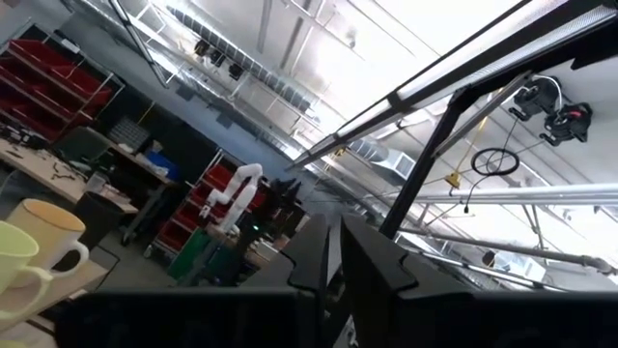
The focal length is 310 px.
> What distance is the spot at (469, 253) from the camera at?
Roughly 15.2 ft from the viewpoint.
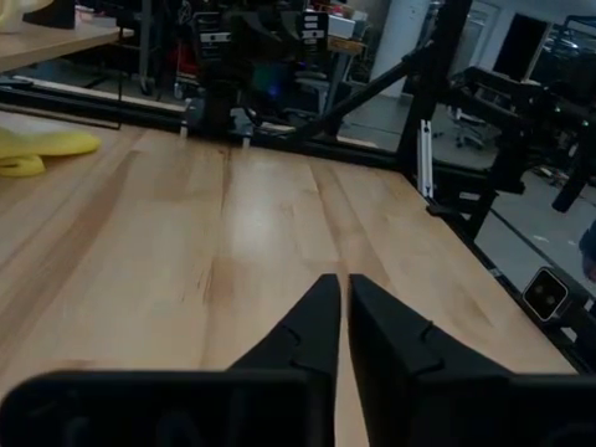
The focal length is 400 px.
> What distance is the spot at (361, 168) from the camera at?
Roughly 2.5 ft from the viewpoint.
